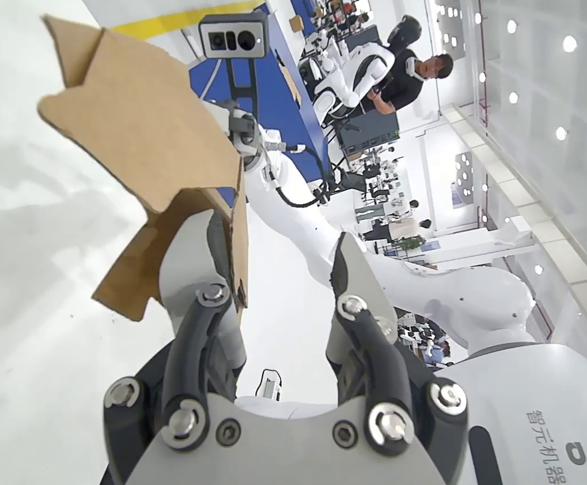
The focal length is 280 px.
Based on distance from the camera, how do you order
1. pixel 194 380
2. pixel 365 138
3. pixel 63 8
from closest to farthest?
1. pixel 194 380
2. pixel 63 8
3. pixel 365 138

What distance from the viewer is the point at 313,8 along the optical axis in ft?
7.510

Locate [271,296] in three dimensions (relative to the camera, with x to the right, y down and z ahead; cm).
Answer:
(-18.4, 45.5, 231.7)

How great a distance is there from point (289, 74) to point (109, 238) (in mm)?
969

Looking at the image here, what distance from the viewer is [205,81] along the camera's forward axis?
101.3 centimetres

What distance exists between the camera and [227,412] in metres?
0.063

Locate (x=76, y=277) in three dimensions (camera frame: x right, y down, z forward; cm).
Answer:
(-27.8, 4.5, 33.5)

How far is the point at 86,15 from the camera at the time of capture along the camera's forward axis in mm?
411

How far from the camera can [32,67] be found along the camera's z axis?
12.84 inches

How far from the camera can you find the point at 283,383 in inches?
82.88

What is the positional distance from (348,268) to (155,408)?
7.5 cm

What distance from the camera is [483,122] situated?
677.8 cm

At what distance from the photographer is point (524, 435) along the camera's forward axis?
0.803 feet

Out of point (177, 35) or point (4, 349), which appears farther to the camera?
point (177, 35)

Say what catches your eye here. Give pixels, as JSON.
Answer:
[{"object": "carton", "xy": [144, 119]}]

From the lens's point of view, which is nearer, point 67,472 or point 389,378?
point 389,378

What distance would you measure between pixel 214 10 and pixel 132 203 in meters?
2.773

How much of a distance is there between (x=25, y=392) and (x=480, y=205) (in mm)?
8315
